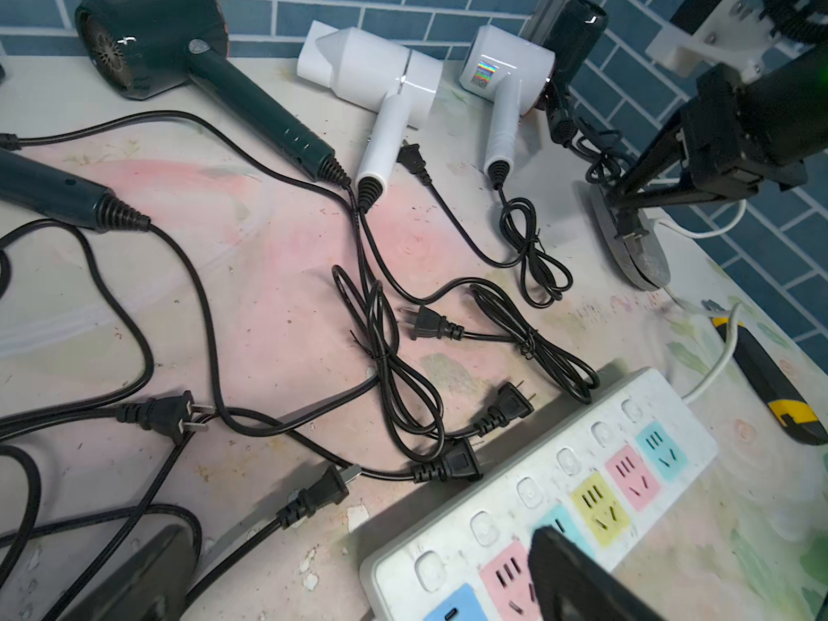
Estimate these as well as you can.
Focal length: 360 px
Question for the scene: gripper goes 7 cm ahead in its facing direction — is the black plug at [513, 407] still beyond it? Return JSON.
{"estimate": true}
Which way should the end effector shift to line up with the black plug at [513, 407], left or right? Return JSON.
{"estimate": "right"}
